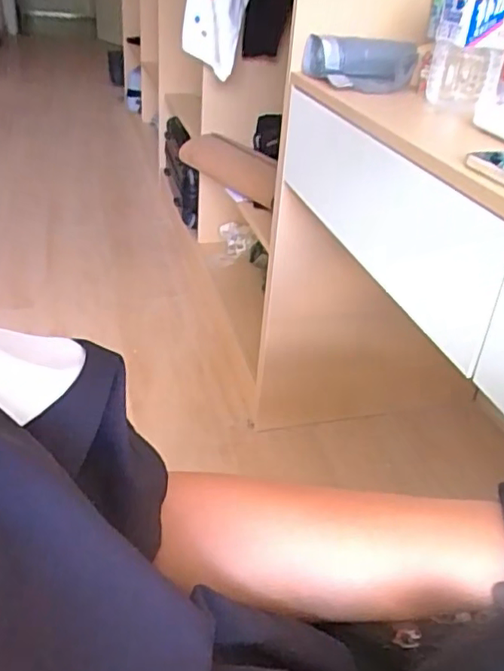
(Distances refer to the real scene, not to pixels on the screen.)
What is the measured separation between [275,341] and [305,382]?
127mm

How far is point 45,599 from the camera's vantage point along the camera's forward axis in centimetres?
17.7

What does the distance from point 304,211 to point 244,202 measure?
0.317 m

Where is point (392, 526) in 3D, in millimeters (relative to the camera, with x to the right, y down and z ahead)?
(69, 94, 291)

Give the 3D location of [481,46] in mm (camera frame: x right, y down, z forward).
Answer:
(302, -381, 738)

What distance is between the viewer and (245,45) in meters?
1.736

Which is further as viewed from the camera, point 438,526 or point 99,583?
point 438,526

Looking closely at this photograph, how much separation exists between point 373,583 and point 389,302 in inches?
39.65

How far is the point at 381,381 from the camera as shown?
4.454 feet

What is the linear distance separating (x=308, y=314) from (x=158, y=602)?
1.115 metres

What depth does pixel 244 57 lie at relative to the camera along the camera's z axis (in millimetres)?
1794

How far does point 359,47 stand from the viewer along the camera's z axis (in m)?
0.911

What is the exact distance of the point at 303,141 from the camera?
994 mm

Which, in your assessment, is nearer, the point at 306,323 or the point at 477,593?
the point at 477,593

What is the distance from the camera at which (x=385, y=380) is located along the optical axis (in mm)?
1354

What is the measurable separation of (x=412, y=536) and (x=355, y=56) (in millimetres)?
843

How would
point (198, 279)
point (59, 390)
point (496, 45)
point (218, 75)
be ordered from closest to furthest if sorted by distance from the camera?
1. point (59, 390)
2. point (496, 45)
3. point (218, 75)
4. point (198, 279)

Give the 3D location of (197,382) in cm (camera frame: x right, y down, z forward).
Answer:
(-13.7, 11.8, 149.0)

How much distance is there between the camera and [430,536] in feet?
0.932

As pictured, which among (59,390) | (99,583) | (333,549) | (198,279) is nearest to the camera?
(99,583)

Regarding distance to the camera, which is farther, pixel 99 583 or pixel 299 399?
pixel 299 399

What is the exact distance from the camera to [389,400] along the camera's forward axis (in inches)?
53.94

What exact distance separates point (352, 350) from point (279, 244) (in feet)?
1.037
